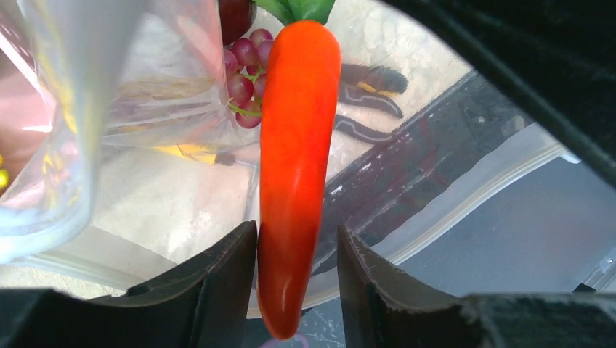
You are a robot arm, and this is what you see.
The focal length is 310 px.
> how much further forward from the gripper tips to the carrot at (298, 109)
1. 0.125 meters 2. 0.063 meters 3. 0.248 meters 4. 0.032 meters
4
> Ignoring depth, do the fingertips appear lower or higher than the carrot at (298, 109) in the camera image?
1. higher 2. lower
2
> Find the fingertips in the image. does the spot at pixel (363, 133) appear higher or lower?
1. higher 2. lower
1
